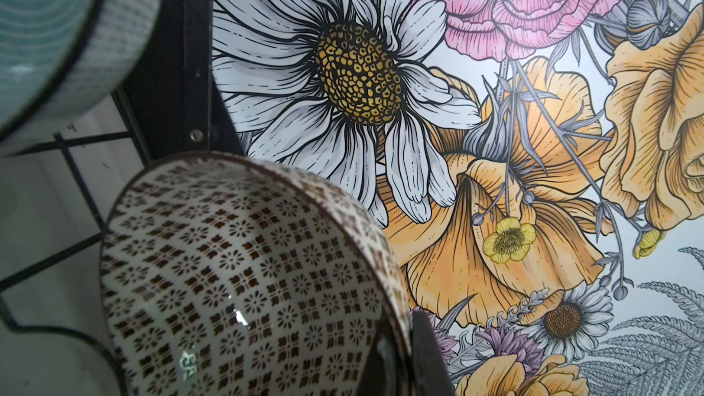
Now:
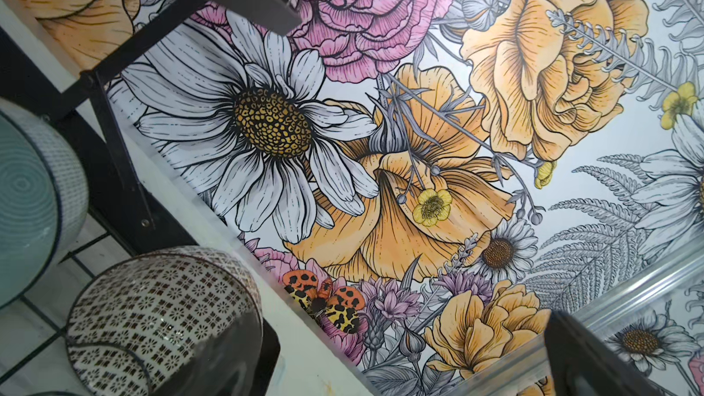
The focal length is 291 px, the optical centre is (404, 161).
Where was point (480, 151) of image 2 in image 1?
[587, 192]
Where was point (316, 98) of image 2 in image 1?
[423, 62]
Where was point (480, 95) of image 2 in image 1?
[611, 125]
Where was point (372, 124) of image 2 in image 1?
[477, 117]
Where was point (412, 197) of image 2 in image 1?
[490, 221]
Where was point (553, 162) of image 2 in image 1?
[662, 232]
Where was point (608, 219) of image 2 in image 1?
[698, 318]
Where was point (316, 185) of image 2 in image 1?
[384, 169]
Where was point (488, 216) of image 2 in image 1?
[567, 273]
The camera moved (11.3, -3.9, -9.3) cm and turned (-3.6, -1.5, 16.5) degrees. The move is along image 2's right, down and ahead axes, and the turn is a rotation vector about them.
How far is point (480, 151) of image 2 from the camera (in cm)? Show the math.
Match in image 1: (587, 192)
Lens distortion: small
Without the rotation = (587, 192) rotated by (3.6, 1.5, -16.5) degrees = (597, 119)
Shift in x = 597 − 480 = 117 px
Pixels from centre = 597 − 404 = 193 px
Depth = (focal length × move right − pixels from centre × move ahead) / shift = (291 × 11.3 − 193 × (-9.3)) / 117 = (3288.3 − (-1794.9)) / 117 = 5083.2 / 117 = 43.4 cm
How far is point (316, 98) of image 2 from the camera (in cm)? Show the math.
Match in image 1: (423, 62)
Lens distortion: small
Without the rotation = (423, 62) rotated by (3.6, 1.5, -16.5) degrees = (399, 39)
Shift in x = 399 − 316 = 83 px
Pixels from centre = 399 − 404 = -5 px
Depth = (focal length × move right − pixels from centre × move ahead) / shift = (291 × 11.3 − (-5) × (-9.3)) / 83 = (3288.3 − 46.5) / 83 = 3241.8 / 83 = 39.1 cm
